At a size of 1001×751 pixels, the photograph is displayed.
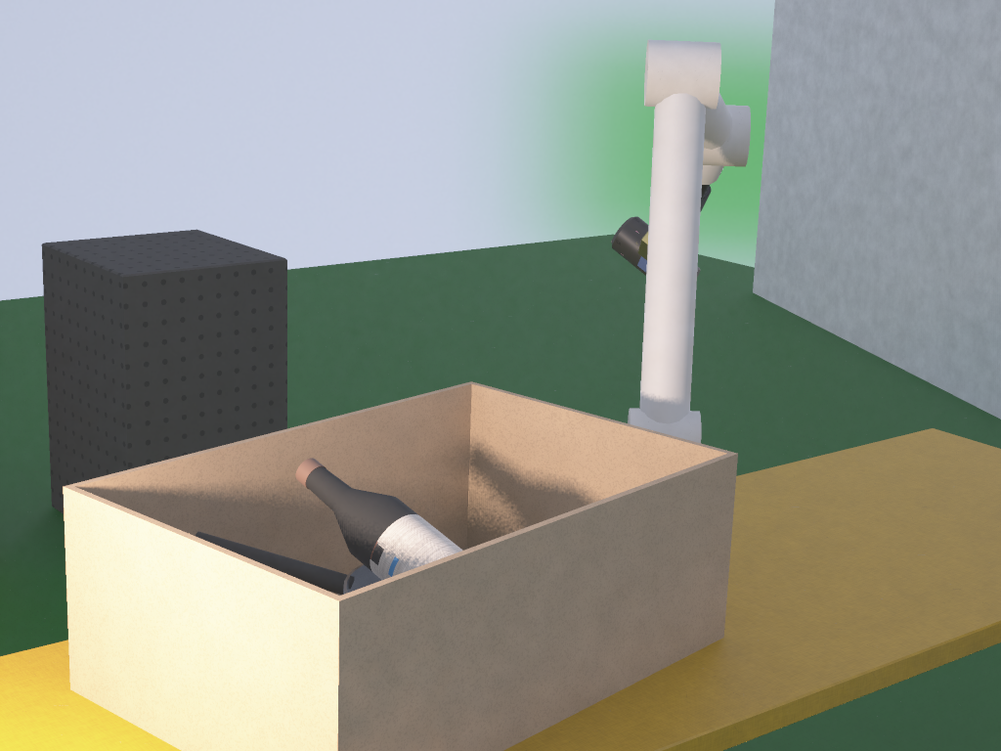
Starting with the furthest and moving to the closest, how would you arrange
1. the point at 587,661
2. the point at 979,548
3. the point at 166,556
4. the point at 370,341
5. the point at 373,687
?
1. the point at 370,341
2. the point at 979,548
3. the point at 587,661
4. the point at 166,556
5. the point at 373,687

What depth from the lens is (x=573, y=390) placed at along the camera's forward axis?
204.38 inches

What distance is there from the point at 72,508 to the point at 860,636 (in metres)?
0.894

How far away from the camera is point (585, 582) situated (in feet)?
5.314

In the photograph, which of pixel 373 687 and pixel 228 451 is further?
pixel 228 451

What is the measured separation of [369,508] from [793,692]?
19.26 inches

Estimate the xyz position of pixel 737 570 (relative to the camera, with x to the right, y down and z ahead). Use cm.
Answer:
(30.0, 24.7, 205.1)

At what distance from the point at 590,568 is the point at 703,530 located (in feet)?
0.651

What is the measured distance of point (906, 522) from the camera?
2.247 m

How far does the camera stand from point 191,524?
1733 mm

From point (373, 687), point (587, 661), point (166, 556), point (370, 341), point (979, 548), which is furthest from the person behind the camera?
point (370, 341)

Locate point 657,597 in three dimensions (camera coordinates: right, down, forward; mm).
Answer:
(167, 237, 1727)

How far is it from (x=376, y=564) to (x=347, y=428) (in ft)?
0.870

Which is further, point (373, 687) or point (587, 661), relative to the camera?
point (587, 661)

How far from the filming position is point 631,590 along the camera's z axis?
1.685 meters

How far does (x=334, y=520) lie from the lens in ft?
6.227

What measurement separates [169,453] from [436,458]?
5.815ft

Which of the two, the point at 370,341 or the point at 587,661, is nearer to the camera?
the point at 587,661

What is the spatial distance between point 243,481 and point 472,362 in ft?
12.224

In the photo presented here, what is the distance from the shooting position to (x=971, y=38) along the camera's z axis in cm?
512.6

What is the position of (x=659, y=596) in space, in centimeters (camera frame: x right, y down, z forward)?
(16.9, 23.5, 172.9)

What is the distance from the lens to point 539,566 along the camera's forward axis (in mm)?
1557

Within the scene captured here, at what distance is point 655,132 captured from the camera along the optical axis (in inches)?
81.37
